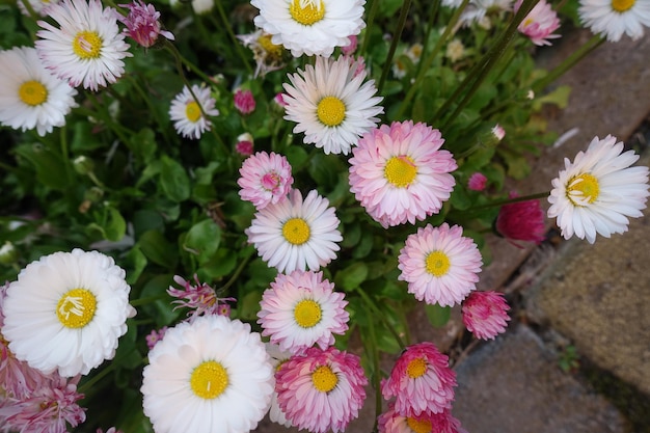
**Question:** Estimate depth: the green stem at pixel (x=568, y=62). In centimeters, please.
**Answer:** Roughly 36.4 cm.

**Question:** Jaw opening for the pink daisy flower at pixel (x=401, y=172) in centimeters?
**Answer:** I'd say 3.7 cm.

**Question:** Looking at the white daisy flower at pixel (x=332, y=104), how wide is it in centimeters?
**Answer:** Maybe 3.5 cm.

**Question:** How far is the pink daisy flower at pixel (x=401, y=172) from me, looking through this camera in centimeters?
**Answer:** 28.8 cm from the camera.

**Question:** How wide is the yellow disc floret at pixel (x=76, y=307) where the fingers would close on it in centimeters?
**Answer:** It's about 1.4 cm across.

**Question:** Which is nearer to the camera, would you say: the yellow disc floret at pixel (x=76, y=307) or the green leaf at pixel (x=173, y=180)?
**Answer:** The yellow disc floret is in front.

